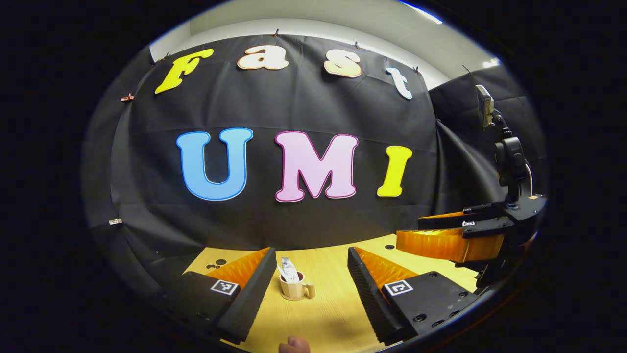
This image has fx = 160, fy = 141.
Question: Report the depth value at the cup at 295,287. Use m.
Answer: 0.36

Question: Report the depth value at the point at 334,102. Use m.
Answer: 0.60

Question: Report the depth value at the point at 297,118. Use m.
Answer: 0.57

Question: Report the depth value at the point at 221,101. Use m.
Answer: 0.48

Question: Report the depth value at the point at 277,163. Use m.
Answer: 0.58

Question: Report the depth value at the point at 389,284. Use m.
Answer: 0.06

